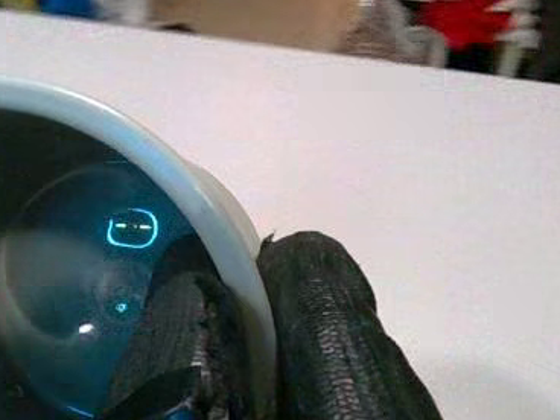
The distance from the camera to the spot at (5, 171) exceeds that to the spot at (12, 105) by 50 millimeters.
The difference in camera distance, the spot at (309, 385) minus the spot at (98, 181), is -70 millimeters.
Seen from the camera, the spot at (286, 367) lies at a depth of 68 millimeters.
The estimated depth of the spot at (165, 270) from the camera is 77 millimeters.
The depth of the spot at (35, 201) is 135 millimeters.
